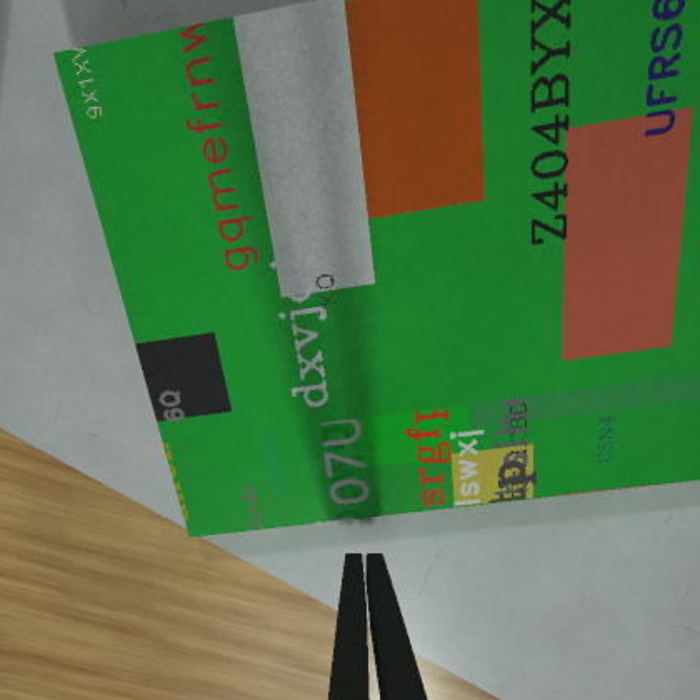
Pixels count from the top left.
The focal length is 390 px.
Seen from the wrist camera, the book is offset from the fingertips by 24 millimetres right.
Compared with the fingertips, the spot at pixel [30, 184] sits off to the side by 85 millimetres left.
On the wrist cam picture, the book is away from where the fingers aim, vertically, by 89 millimetres up.
The axial distance from the jaws to the spot at pixel [30, 184] is 10 millimetres.
